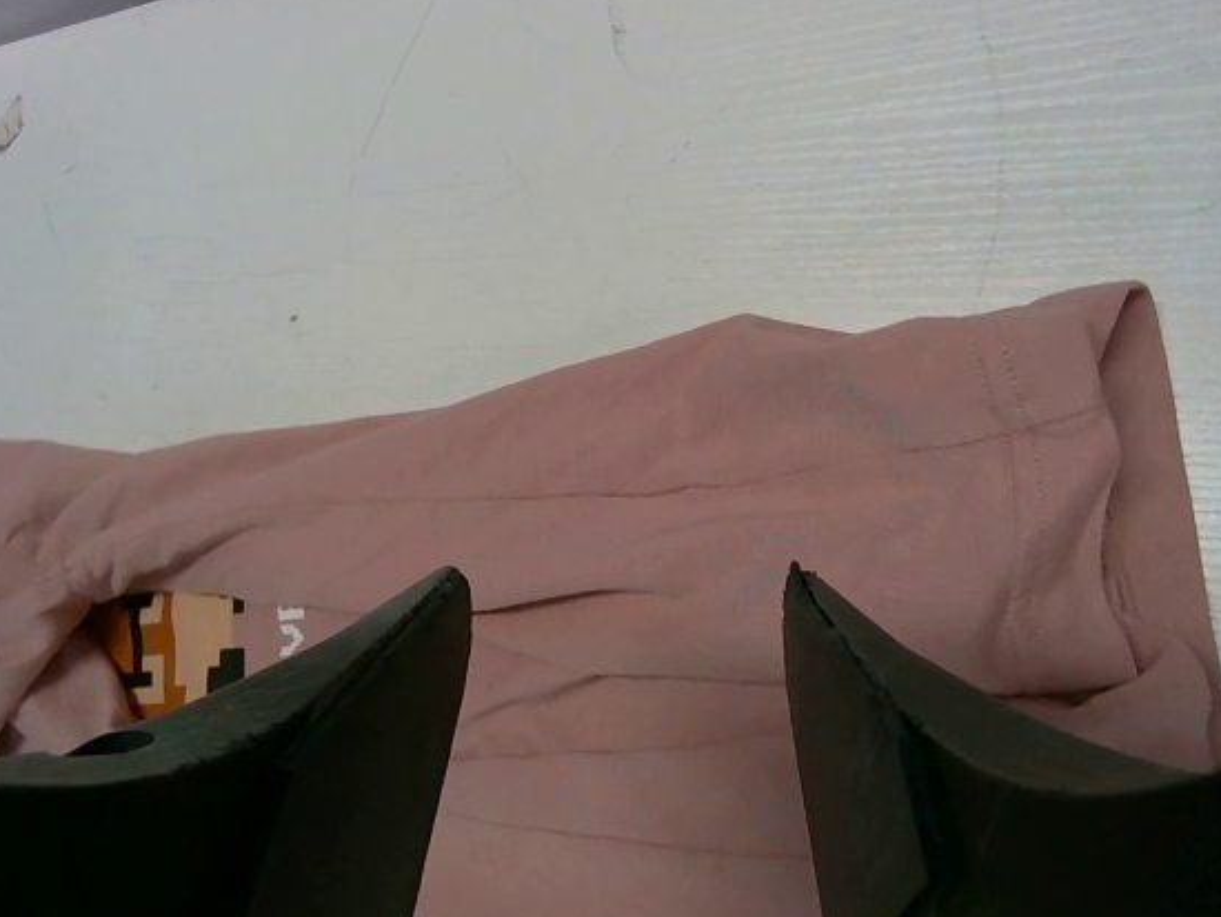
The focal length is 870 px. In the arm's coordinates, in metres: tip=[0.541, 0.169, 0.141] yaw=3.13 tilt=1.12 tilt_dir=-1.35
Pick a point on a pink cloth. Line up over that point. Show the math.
Pink cloth: at (969, 471)
Where the gripper would land: (812, 617)
Offset right in the image ≈ 0.049 m
Offset up in the image ≈ 0.036 m
Image right, in the arm's axes = (cos(yaw), sin(yaw)) = (cos(3.13), sin(3.13)) = (-1.000, 0.012)
Image up, in the arm's axes = (-sin(yaw), cos(yaw)) = (-0.012, -1.000)
Move = offset right × image right + offset up × image up = 0.049 × (-1.000, 0.012) + 0.036 × (-0.012, -1.000) = (-0.049, -0.035) m
Goal = tip + move = (0.541, 0.169) + (-0.049, -0.035) = (0.492, 0.134) m
Distance to move = √((-0.049)² + (-0.035)²) = 0.060 m
Already lined up (within 0.02 m)? 0.060 ≥ 0.02, so no
